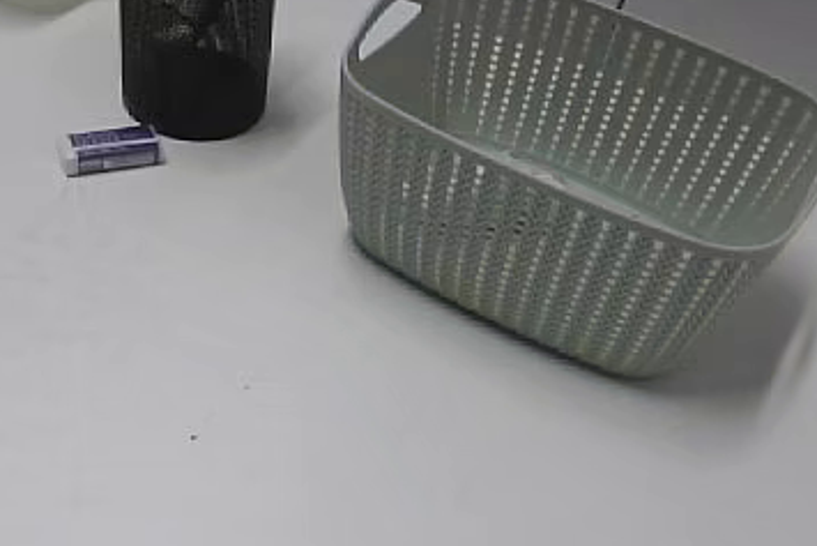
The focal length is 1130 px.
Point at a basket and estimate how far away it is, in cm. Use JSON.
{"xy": [588, 167], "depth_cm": 58.9}
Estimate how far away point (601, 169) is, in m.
0.587
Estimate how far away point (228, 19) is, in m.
0.541
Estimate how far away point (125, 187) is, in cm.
55.2
